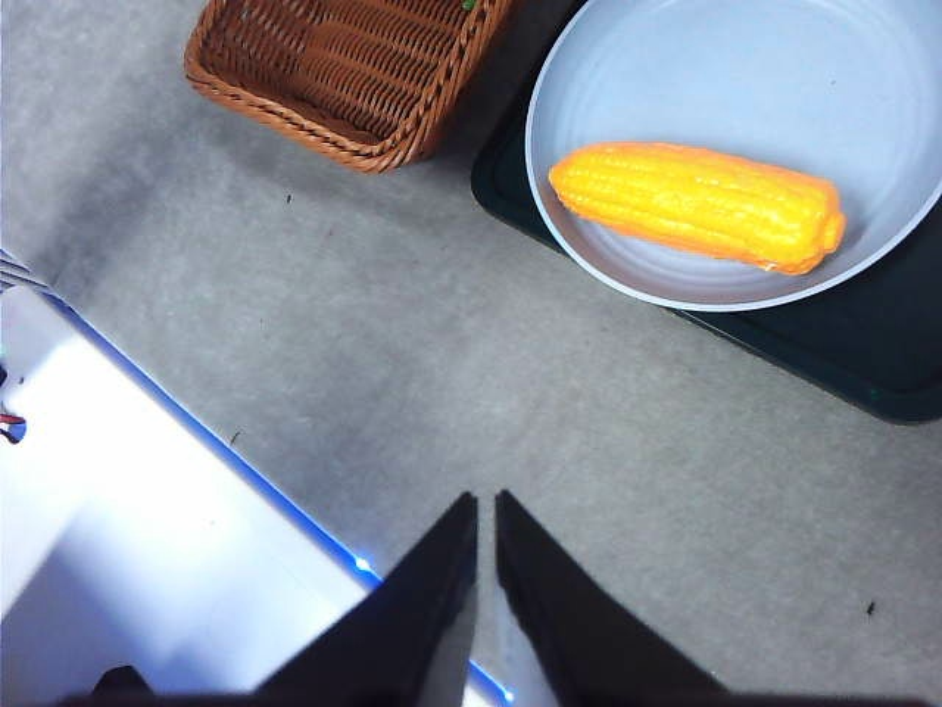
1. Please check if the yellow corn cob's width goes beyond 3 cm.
yep
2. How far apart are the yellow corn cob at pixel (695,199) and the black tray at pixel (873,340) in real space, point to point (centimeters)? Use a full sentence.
In the real scene, the yellow corn cob at pixel (695,199) and the black tray at pixel (873,340) are separated by 9.9 cm, point to point.
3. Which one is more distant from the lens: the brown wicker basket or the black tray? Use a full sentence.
Measured from the camera, the farther of the brown wicker basket and the black tray is the brown wicker basket.
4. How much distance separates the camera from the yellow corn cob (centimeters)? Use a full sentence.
The yellow corn cob lies at roughly 29.4 cm from the camera.
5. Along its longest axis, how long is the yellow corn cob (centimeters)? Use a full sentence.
The object referred to as the yellow corn cob is roughly 13.4 cm long.
